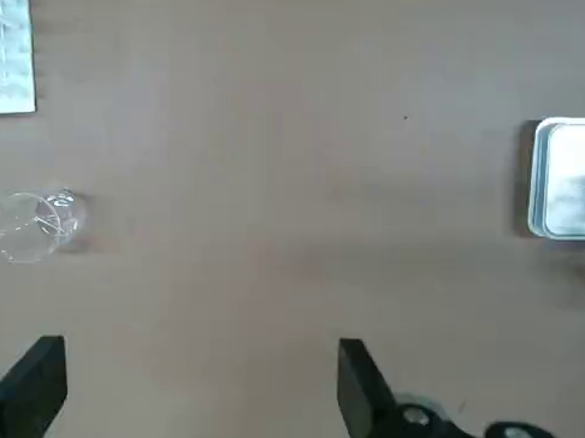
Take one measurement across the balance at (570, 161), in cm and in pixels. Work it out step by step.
Physical span ≈ 14.8 cm
Edge pixels: (570, 118), (570, 240)
Apparent span = 240 - 118 = 122 px
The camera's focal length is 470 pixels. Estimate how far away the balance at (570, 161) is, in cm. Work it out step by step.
Distance = focal length × physical span / apparent span = 470 × 14.8 / 122 = 57.0 cm
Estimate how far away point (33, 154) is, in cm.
60.4
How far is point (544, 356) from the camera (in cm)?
61.8
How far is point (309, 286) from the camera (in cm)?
61.4
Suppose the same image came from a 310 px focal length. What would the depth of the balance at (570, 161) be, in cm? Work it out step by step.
Distance = focal length × physical span / apparent span = 310 × 14.8 / 122 = 37.6 cm
